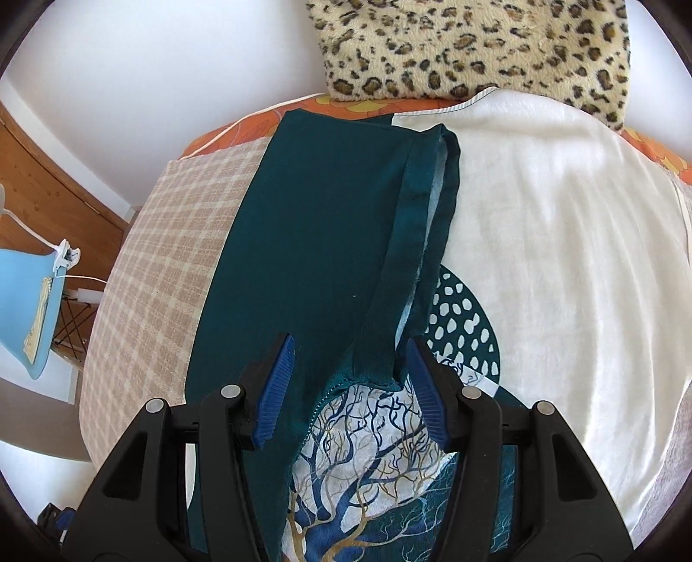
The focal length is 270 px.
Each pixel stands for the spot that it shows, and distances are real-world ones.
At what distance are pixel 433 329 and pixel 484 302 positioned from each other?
0.108ft

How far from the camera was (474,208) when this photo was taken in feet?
0.527

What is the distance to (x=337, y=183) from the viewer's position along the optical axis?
0.193m

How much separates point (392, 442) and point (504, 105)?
269mm

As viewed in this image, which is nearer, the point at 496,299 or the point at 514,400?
the point at 514,400

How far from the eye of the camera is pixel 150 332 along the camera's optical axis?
215 millimetres

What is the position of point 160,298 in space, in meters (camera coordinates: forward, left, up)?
(0.230, 0.198, -0.026)

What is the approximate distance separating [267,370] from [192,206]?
284 millimetres

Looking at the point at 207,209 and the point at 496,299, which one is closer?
the point at 496,299

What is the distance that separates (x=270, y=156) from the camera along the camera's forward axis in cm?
24.0

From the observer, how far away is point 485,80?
184mm

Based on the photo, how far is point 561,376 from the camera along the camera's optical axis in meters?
0.094

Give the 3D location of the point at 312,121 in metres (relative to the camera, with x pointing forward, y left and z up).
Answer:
(0.244, 0.037, 0.159)

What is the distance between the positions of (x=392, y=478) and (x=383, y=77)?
33.9 cm

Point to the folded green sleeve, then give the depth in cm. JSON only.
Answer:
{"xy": [411, 242], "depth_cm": 15.3}

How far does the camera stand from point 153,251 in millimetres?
278

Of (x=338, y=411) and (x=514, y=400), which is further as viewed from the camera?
(x=338, y=411)

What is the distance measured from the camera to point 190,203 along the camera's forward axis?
0.948 ft
